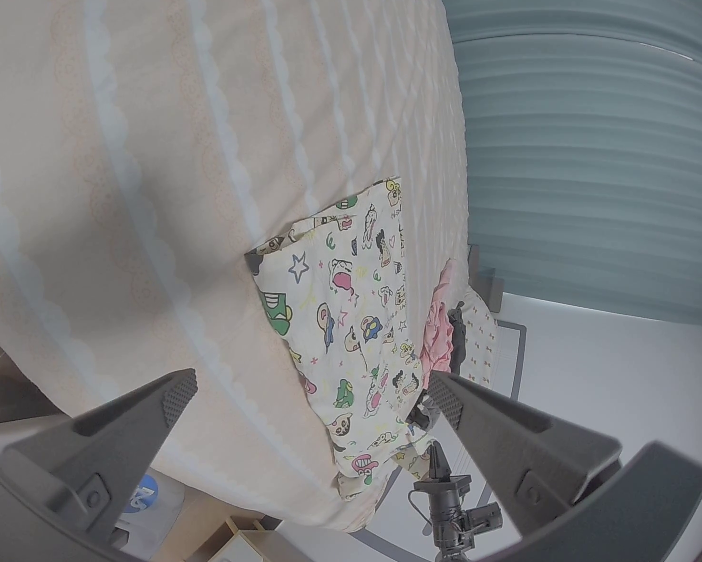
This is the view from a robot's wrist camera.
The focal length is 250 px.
At what distance from the camera does pixel (172, 149) appear?
Answer:
Roughly 4.6 inches.
Find the distance between pixel (411, 409) and the camera.
Answer:
That's 35.7 inches.
Depth of pixel (408, 140) from the viewer?
Answer:
Depth: 17.1 inches.
I'd like to know which is nearer the camera: pixel (395, 339) or pixel (313, 271).
Answer:
The closer one is pixel (313, 271).
What's the camera's distance to pixel (462, 461)?
Answer:
I'd estimate 39.5 inches.
Is pixel (217, 250) nearer than 4 inches to the camera or not? Reply YES or NO.
Answer:
NO
